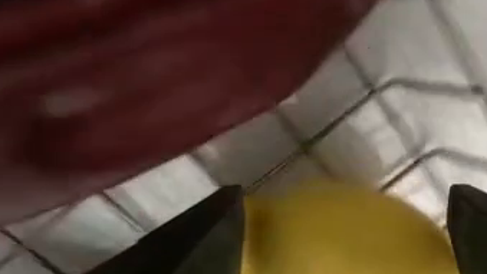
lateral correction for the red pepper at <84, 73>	Left by 5.8cm
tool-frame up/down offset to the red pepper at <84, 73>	Up by 3.2cm
